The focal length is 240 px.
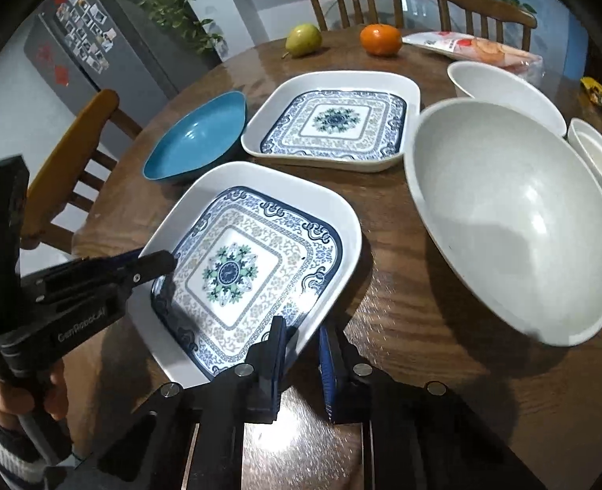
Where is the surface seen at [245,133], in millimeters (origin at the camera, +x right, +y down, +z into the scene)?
(-49, -100, 199)

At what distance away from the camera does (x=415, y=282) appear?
125mm

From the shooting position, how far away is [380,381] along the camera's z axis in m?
0.069

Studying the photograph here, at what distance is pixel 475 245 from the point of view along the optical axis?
4.75 inches

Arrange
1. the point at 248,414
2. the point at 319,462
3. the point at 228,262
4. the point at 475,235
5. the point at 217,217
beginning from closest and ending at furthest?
the point at 248,414, the point at 319,462, the point at 475,235, the point at 228,262, the point at 217,217

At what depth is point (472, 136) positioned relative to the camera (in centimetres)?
11.0

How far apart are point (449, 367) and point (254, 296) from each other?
0.120m

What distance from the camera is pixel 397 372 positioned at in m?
0.106

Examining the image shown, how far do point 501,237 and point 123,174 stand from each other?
0.467 meters

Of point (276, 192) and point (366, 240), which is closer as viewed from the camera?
point (366, 240)

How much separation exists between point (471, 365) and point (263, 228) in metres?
0.155

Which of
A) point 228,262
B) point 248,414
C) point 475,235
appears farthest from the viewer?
point 228,262

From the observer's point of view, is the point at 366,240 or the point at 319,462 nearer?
the point at 319,462

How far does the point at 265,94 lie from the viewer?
275 millimetres

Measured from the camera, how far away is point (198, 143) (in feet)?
0.821

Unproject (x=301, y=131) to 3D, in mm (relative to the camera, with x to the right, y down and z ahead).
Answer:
(1, -104, 207)

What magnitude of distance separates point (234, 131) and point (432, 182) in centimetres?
20.1

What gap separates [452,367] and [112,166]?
0.670m

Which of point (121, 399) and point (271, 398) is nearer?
point (271, 398)

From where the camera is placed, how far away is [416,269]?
0.128m

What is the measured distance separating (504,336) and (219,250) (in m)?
0.192

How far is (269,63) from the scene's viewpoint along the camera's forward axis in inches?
13.45

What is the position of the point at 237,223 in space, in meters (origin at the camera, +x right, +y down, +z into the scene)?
(-0.046, -0.016, 0.173)
